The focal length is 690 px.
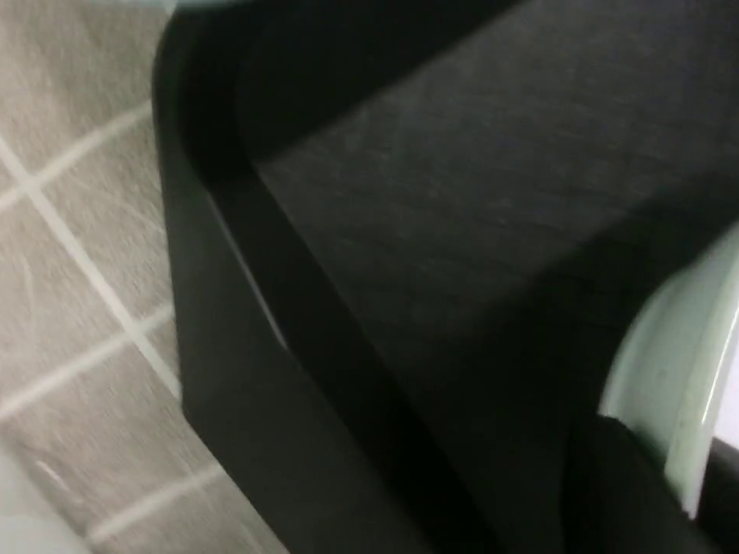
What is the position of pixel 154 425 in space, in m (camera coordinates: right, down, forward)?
(-0.053, 0.037, 0.171)

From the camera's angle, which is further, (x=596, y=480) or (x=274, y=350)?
(x=274, y=350)

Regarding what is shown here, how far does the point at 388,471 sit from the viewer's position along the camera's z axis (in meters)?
0.157

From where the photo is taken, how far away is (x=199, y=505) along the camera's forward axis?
0.581 feet

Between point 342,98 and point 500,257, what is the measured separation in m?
0.054

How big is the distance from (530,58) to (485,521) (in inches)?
4.61

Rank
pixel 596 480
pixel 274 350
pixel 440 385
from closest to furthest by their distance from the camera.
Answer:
1. pixel 596 480
2. pixel 274 350
3. pixel 440 385

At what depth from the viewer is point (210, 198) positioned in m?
0.149

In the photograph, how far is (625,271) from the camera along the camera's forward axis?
0.174 metres

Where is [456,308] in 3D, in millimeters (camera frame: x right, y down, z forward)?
(22, 8, 172)

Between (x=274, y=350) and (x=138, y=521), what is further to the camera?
(x=138, y=521)

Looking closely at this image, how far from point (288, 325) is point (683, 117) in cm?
10.6

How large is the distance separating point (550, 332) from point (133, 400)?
0.104 meters

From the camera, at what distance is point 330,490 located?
153mm

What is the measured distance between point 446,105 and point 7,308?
0.112m

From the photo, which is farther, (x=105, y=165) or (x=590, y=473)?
(x=105, y=165)

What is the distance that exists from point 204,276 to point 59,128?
4.8 centimetres

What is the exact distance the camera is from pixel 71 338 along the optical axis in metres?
0.165

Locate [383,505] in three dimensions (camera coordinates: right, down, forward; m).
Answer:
(0.003, 0.051, 0.154)

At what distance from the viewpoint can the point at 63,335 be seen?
16.5cm

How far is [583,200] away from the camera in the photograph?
0.556 feet

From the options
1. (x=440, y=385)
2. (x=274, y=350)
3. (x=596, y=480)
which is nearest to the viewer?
(x=596, y=480)

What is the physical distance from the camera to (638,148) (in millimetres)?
168
